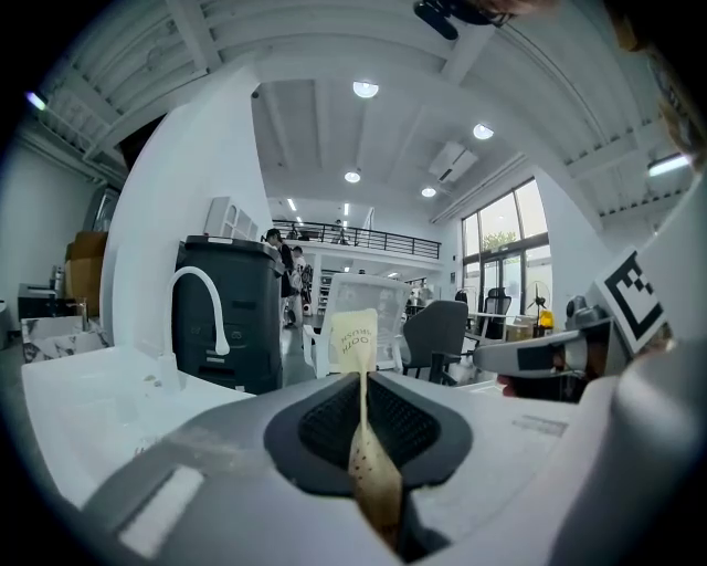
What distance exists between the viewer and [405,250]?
573.1 cm

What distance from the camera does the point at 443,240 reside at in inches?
215.83

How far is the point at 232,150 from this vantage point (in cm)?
155.5

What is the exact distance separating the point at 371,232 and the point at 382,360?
5408mm

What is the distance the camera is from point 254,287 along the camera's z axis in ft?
2.495

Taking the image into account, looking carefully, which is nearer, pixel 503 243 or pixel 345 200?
pixel 503 243

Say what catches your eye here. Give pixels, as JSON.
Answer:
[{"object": "packet", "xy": [354, 343]}]

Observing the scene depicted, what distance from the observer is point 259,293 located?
0.773m

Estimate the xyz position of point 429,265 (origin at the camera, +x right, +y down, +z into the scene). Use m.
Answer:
(2.595, -0.745, 5.603)

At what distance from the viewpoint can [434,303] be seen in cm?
82.4

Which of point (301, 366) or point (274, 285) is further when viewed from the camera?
point (301, 366)

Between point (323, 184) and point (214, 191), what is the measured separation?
4439 millimetres

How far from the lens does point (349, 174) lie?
4.424 meters

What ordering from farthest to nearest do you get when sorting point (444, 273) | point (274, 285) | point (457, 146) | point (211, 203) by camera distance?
point (444, 273) → point (457, 146) → point (211, 203) → point (274, 285)

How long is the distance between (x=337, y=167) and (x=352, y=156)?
0.717 metres

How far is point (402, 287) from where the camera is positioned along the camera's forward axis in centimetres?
81.7

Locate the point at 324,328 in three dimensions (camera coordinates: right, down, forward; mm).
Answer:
(-152, 202, 774)

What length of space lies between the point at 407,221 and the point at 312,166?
3912 millimetres
